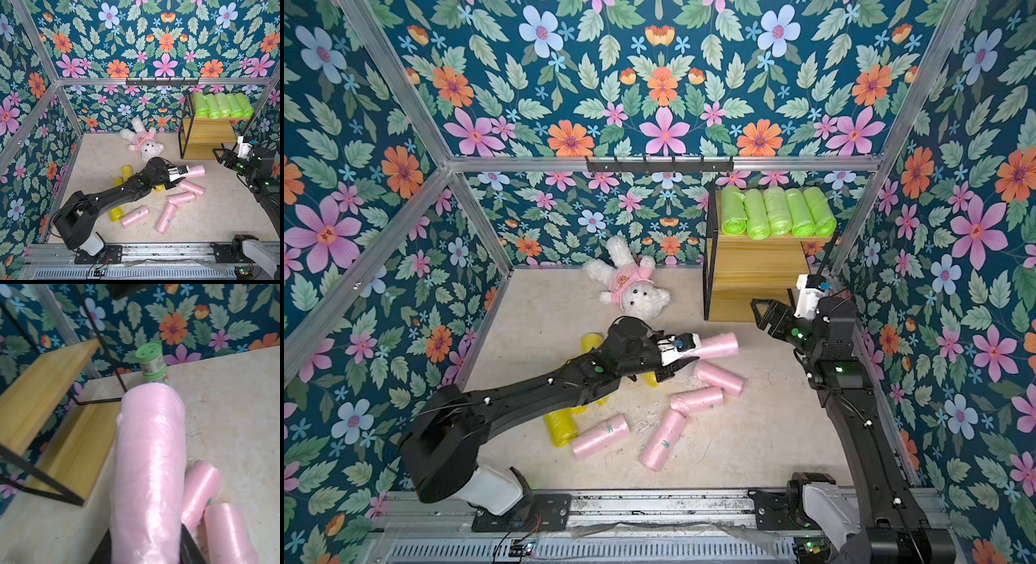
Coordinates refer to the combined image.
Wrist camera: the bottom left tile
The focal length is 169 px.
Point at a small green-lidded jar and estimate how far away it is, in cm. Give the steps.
Pixel: (152, 362)
Opposite edges: (139, 363), (162, 354)
Span in the image = √((162 − 139)² + (363 − 354)²) = 25 px
Real span ≈ 6.1 cm
Depth = focal length × real span / span in the image = 169 × 6.1 / 25 = 41.2 cm
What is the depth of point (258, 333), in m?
0.48
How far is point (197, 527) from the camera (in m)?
0.26
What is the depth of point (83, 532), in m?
0.32
